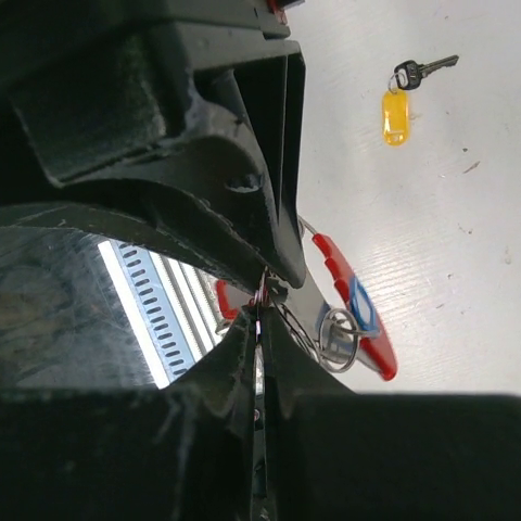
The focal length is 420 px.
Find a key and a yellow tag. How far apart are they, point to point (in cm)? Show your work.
Key: pixel (410, 73), depth: about 36.3 cm
Yellow tag: pixel (396, 107), depth: about 36.7 cm
Gap across the image: about 3.1 cm
Depth gap = 36.7 - 36.3 = 0.4 cm
Distance = sqrt(gap across the image^2 + depth gap^2) = sqrt(3.1^2 + 0.4^2) = 3.1 cm
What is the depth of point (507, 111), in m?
0.35
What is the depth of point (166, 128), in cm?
5.0
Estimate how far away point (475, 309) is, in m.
0.39
